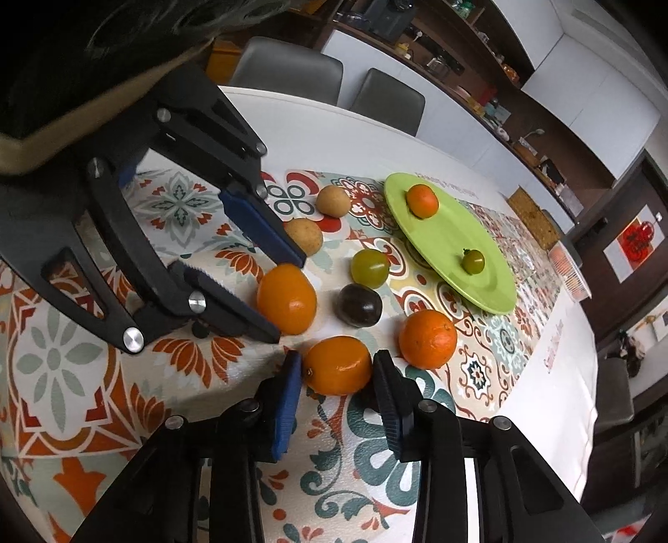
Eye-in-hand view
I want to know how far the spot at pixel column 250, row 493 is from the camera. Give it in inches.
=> 1.7 in
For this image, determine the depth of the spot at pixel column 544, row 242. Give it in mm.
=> 733 mm
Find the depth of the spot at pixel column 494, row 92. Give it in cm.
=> 149.3 cm
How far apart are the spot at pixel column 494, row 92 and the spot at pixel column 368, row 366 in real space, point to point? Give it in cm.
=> 265.5 cm
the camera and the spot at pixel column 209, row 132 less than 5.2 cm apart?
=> nope
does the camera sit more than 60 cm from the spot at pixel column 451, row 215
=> nope
